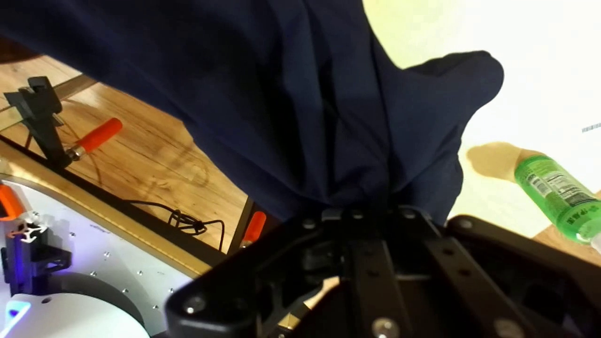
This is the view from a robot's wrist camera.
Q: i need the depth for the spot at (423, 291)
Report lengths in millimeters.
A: Its depth is about 92 millimeters.
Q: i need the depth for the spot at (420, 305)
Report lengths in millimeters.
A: Its depth is about 86 millimeters.
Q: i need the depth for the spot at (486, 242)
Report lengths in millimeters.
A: Its depth is about 112 millimeters.
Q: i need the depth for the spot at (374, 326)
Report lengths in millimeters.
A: Its depth is about 69 millimeters.
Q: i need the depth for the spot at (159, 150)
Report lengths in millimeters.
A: Its depth is about 1173 millimeters.
